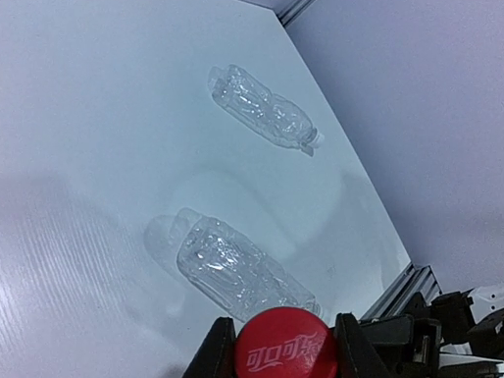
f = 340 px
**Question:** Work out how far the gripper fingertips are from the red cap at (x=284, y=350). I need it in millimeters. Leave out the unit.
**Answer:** 11

